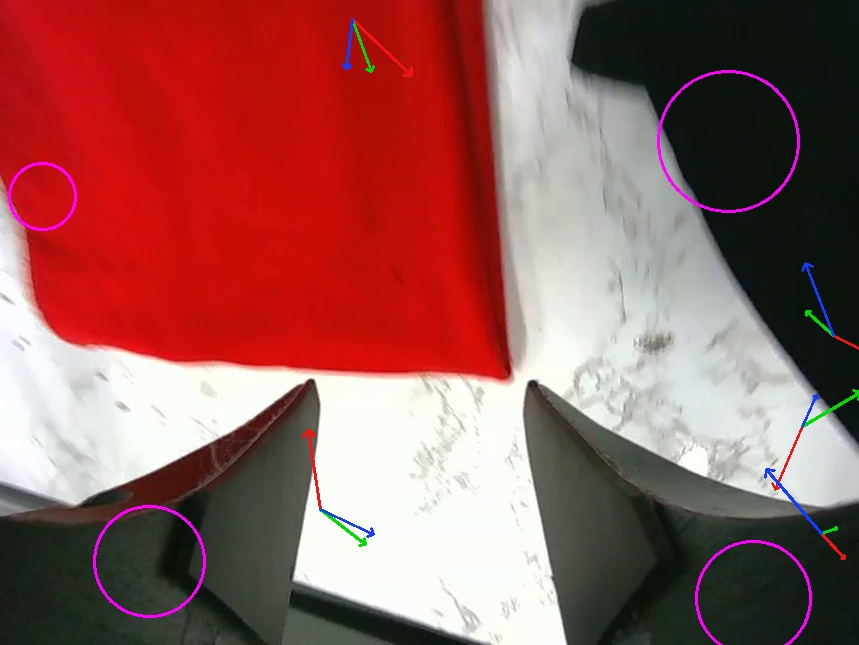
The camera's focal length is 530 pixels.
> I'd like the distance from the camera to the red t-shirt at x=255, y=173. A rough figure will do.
0.21 m
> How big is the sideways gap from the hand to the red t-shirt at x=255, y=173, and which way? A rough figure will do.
0.07 m left
